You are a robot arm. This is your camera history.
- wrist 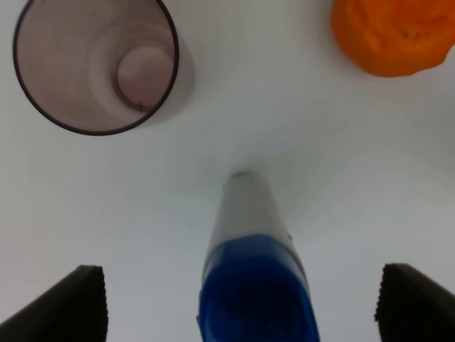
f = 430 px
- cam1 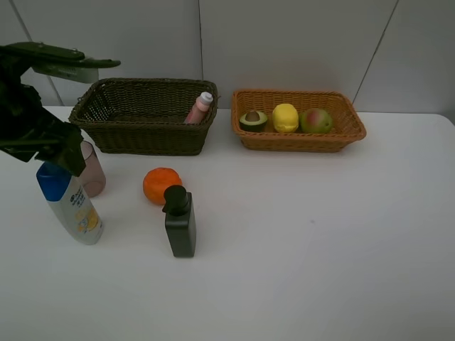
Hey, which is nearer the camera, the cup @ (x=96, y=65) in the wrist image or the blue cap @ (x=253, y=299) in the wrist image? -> blue cap
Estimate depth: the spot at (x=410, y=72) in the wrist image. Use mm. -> 240
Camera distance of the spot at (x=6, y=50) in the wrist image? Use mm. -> 280
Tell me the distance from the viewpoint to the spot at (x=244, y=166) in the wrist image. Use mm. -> 286
